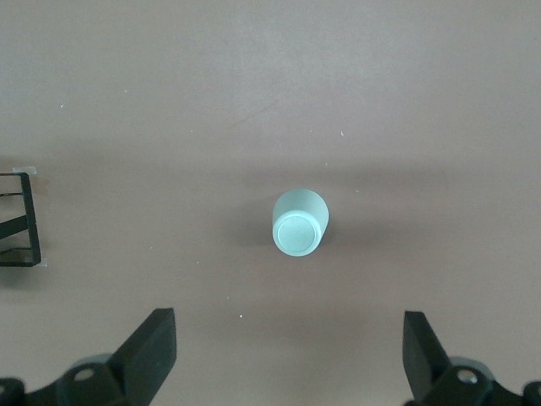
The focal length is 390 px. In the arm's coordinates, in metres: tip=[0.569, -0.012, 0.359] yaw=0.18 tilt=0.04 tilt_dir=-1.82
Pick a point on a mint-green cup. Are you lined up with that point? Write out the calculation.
Mint-green cup: pixel (300, 212)
Where the gripper would land: (313, 183)
Error right in the picture ≈ -0.013 m
Error up in the picture ≈ -0.021 m
Picture right, in the arm's axes = (cos(yaw), sin(yaw)) = (cos(0.18), sin(0.18)) = (0.984, 0.179)
Picture up, in the arm's axes = (-sin(yaw), cos(yaw)) = (-0.179, 0.984)
Move = error right × picture right + error up × picture up = -0.013 × (0.984, 0.179) + (-0.021) × (-0.179, 0.984) = (-0.009, -0.023) m
Target = tip + move = (0.569, -0.012) + (-0.009, -0.023) = (0.560, -0.035) m
Length of the move = √((-0.009)² + (-0.023)²) = 0.025 m
Lined up (within 0.02 m)? 0.025 ≥ 0.02, so no
